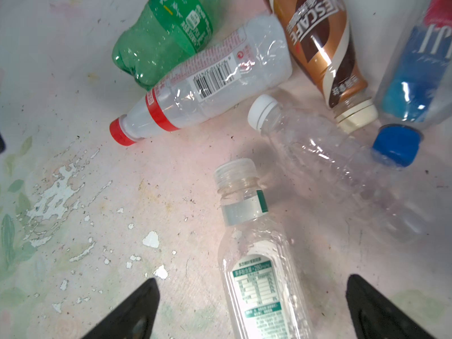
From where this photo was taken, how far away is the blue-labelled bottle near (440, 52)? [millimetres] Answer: Somewhere near 140 mm.
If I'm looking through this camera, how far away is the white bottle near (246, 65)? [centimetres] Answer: 15.8 cm.
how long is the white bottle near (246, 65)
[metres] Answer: 0.201 m, roughly.
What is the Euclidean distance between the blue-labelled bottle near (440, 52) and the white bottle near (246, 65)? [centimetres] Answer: Roughly 14.3 cm in a straight line.
